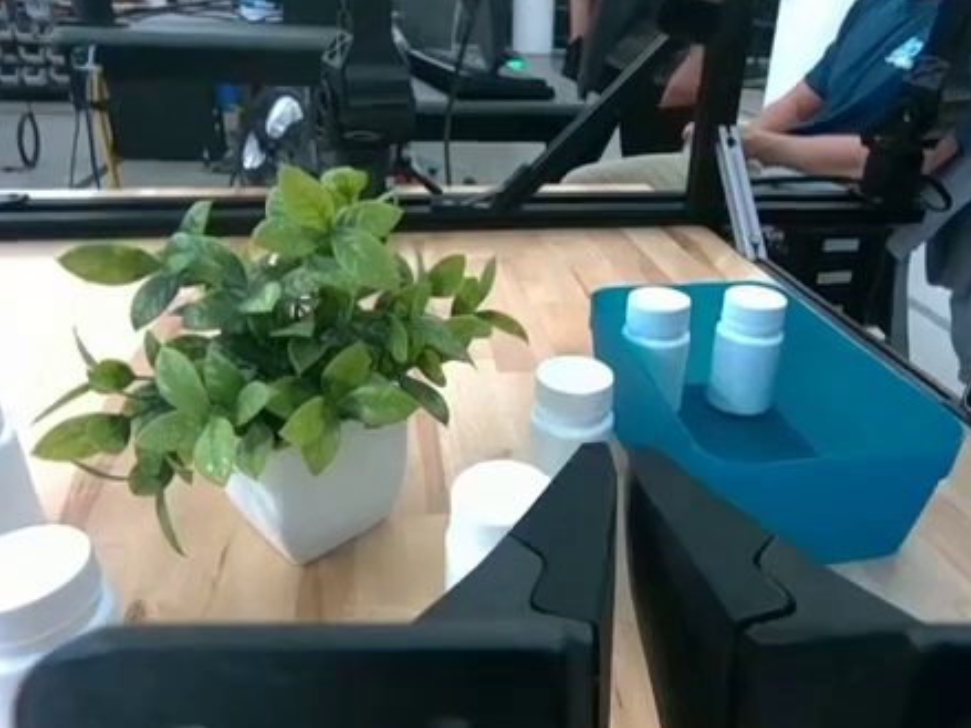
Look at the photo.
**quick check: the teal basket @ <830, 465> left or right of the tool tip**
right

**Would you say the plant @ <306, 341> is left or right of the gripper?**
left

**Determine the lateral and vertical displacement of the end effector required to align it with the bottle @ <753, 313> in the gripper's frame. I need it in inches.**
right 4.1in, down 2.6in

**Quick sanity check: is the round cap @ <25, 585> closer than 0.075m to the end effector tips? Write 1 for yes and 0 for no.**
0

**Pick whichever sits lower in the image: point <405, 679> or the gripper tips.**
point <405, 679>

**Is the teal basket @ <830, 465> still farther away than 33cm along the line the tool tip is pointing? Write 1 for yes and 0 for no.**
0

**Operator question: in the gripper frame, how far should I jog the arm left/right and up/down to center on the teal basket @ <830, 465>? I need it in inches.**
right 4.0in, down 3.5in

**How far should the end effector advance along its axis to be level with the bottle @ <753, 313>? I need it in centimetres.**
30.5cm

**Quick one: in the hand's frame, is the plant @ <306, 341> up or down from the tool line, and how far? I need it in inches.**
down 1.1in

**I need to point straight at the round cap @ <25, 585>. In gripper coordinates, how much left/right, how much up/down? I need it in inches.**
left 6.1in, down 2.8in

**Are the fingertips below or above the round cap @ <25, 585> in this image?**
above

